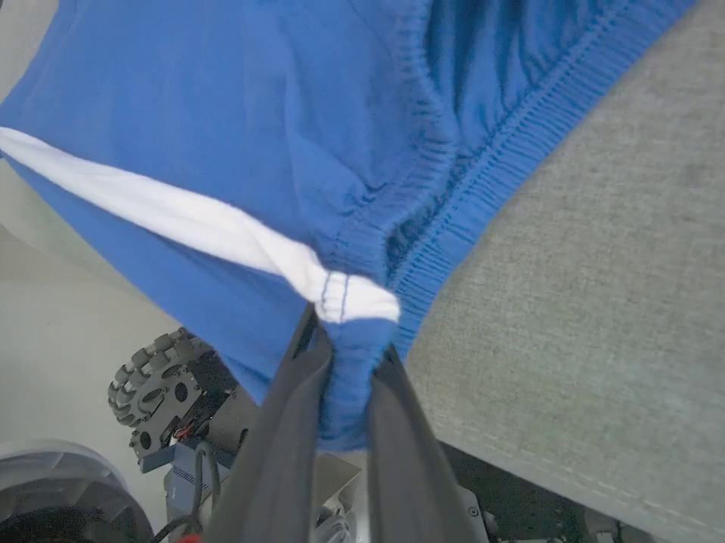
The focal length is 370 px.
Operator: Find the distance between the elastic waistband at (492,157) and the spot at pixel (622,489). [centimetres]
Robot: About 10.0 cm.
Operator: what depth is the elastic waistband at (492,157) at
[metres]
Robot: It's roughly 0.109 m from the lens.
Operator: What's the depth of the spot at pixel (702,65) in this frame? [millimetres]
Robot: It's roughly 98 mm from the lens.
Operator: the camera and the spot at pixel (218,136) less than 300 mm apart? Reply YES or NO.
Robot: YES
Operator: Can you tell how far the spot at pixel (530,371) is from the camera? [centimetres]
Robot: 11.8 cm.
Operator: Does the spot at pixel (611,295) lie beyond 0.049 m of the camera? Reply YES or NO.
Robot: YES
